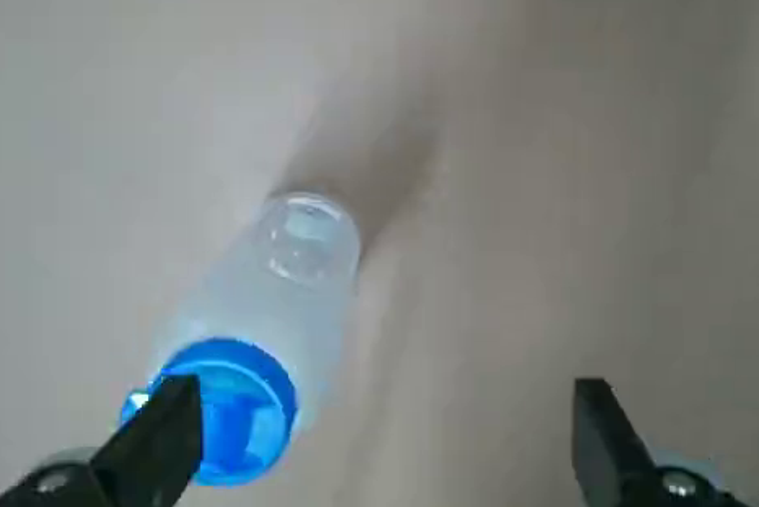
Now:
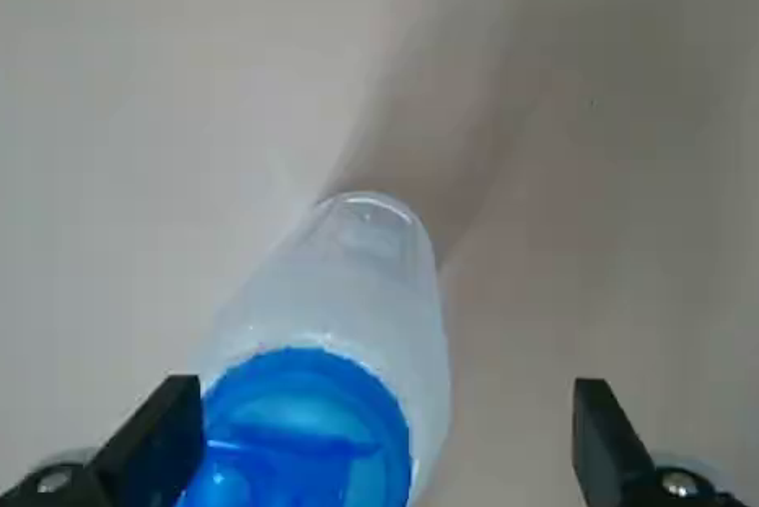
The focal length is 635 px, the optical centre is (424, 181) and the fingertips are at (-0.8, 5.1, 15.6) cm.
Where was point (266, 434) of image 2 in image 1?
[221, 399]
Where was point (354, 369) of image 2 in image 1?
[260, 355]
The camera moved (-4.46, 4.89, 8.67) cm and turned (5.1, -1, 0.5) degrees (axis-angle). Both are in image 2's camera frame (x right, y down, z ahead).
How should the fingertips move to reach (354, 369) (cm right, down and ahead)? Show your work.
Same point in image 1: (260, 355)
Lens distortion: small
With the camera's turn undone = (260, 355) rotated by (-5.1, 1, -0.5) degrees = (269, 418)
Parallax in x = 269 - 354 = -85 px
Pixels from centre = 269 - 424 = -155 px
Depth = (focal length * move right - pixels from centre * move ahead) / parallax = (635 * (-4.46) - (-155) * 8.67) / (-85) = (-2832.1 - (-1343.85)) / (-85) = -1488.25 / (-85) = 17.5 cm
Right of the camera = (x - centre x) * depth / focal length = (354 - 424) * 17.5 / 635 = -1.9 cm
Down from the camera = (y - centre y) * depth / focal length = (369 - 181) * 17.5 / 635 = 5.2 cm
Offset = (right, down, depth) - fingertips = (-1.9, 5.2, 17.5) - (-0.8, 5.1, 15.6) = (-1.1, 0.1, 1.9) cm
Would closing now pinch that exact spot? no
